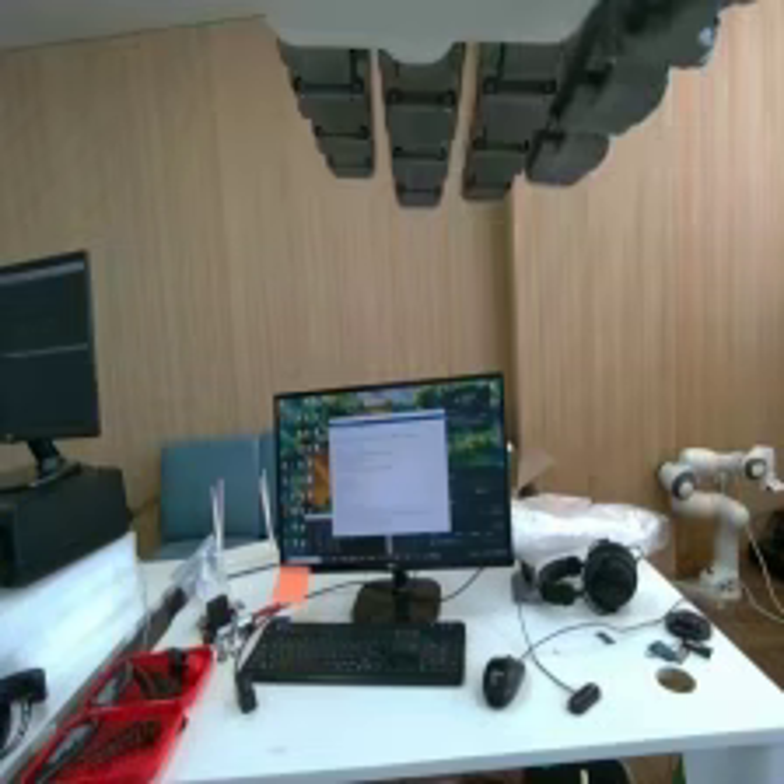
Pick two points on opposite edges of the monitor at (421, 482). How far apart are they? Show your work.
Actual span ≈ 54.0 cm
Edge pixels: (278, 491), (505, 477)
Span in pixels = √((505 − 278)² + (491 − 477)²) = 227 px
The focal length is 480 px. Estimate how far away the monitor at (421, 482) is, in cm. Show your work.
Distance = focal length × actual span / span in pixels = 480 × 54.0 / 227 = 114.2 cm
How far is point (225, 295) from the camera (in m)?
2.842
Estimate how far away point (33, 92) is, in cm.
281.3
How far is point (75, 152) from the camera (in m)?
2.826
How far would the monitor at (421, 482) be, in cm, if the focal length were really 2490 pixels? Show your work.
Distance = focal length × actual span / span in pixels = 2490 × 54.0 / 227 = 592.3 cm
